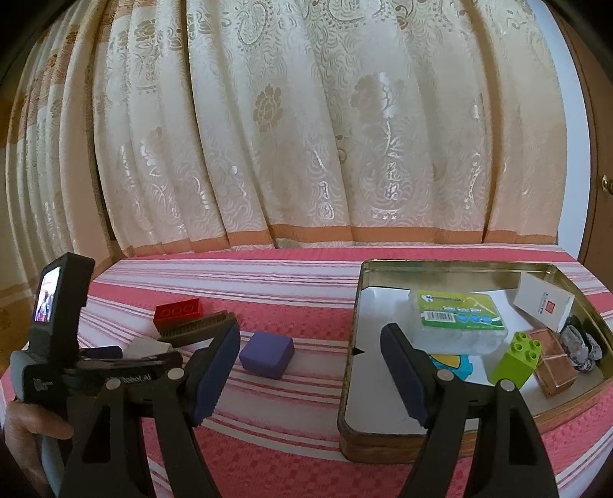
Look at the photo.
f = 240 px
If I'm looking through this camera, how far away is the spot at pixel column 152, row 155?
Answer: 38.5 cm.
Estimate the distance that separates the spot at pixel column 176, row 416 and the spot at pixel column 318, row 94.
Answer: 40.0 cm.
Which is at a greater distance from the camera, the spot at pixel column 318, row 94 or the spot at pixel column 425, row 182?
Answer: The spot at pixel column 425, row 182.
Tell me the distance from the viewpoint to the spot at pixel column 444, row 420.
Answer: 4.9 cm.
